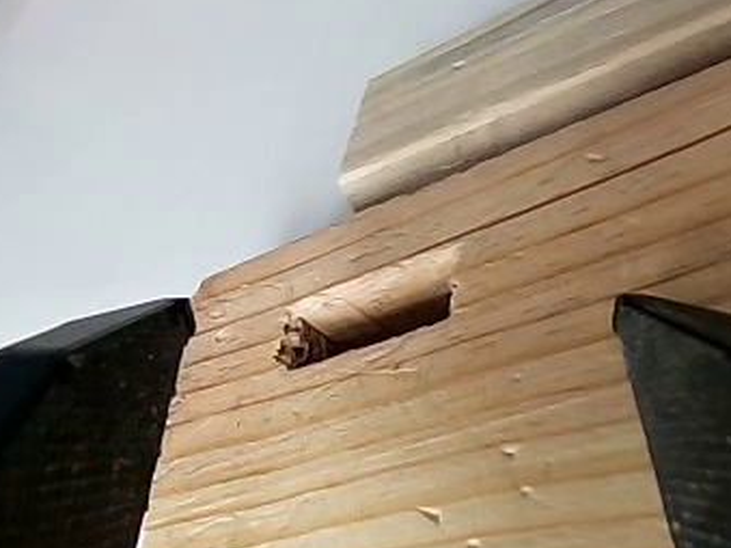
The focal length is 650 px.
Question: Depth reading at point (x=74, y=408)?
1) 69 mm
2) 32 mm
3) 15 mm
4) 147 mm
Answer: 1)

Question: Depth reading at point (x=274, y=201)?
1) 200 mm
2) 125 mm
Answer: 1)

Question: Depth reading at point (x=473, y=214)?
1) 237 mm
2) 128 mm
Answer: 2)

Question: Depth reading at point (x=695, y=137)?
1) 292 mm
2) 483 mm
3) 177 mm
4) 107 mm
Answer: 4)

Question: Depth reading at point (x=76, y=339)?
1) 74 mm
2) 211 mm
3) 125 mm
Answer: 1)

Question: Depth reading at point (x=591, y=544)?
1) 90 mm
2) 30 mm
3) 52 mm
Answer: 1)

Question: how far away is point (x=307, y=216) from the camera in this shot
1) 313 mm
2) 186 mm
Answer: 2)

